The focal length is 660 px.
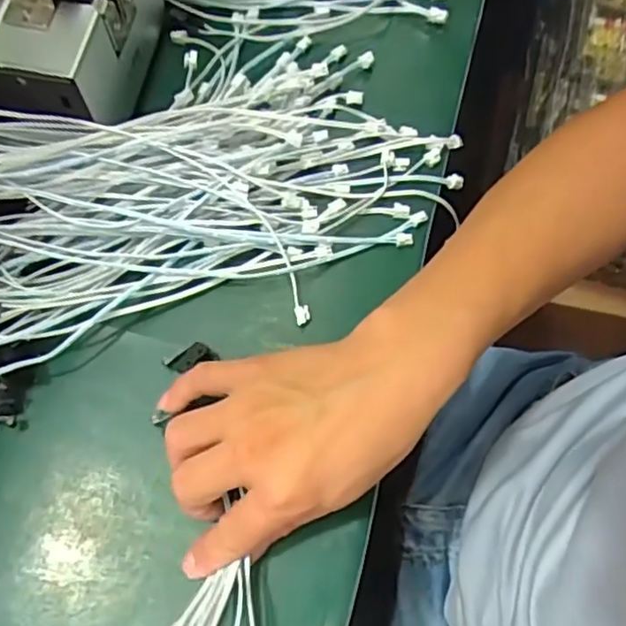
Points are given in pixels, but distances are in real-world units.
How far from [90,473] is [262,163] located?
19.9 cm

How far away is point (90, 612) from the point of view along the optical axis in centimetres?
32.1

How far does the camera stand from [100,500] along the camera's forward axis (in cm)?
34.2

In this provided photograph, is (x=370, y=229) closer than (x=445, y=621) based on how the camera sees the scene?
Yes

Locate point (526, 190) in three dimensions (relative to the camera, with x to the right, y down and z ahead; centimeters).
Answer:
(11.0, -6.3, 34.8)

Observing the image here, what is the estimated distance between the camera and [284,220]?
38.7cm

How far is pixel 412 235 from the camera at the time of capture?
0.39m

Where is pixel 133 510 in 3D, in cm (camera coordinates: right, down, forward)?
(-9.4, 10.3, 34.1)

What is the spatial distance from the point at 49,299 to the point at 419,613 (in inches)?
13.22

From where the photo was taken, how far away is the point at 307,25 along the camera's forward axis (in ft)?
1.44

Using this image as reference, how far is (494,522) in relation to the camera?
420 mm

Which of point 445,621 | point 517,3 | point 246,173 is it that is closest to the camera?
point 246,173

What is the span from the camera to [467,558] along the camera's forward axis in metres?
0.43

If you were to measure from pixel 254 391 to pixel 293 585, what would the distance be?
0.10m

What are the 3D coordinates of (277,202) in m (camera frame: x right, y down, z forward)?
(-0.022, -0.065, 0.394)

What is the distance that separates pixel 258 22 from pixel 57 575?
35.6 cm

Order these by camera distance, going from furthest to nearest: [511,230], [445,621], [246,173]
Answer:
1. [445,621]
2. [246,173]
3. [511,230]

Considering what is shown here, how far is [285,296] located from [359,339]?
0.258 ft

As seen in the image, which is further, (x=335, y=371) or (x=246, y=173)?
(x=246, y=173)

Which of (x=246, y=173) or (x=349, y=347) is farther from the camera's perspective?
(x=246, y=173)

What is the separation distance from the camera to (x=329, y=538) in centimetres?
33.4

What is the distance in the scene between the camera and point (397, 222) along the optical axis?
1.306 feet

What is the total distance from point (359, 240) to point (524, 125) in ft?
1.80
